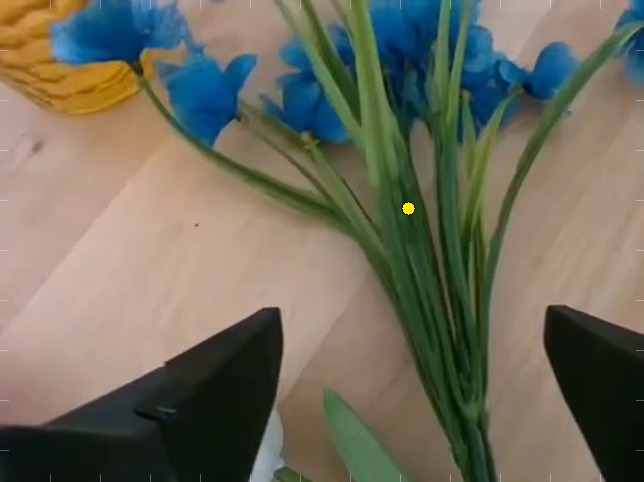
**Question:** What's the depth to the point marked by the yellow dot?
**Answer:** about 12.9 centimeters

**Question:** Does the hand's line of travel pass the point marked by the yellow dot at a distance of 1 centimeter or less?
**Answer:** no

